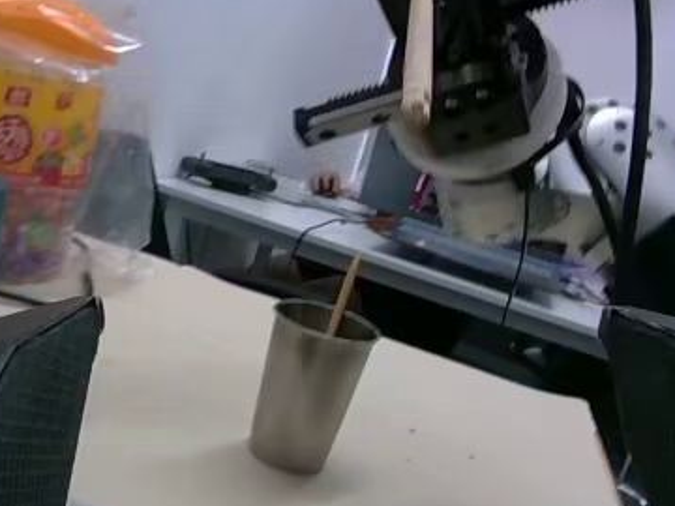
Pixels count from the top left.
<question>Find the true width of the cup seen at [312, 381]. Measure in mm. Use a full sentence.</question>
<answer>From the image, the width of the cup seen at [312, 381] is estimated at 50 millimetres.</answer>
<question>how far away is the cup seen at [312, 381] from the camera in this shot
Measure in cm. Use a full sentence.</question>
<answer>From the viewpoint of this photo, the cup seen at [312, 381] is 39.9 centimetres away.</answer>
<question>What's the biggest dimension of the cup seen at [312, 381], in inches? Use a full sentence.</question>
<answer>Taking its longest dimension, the cup seen at [312, 381] measures about 3.7 inches.</answer>
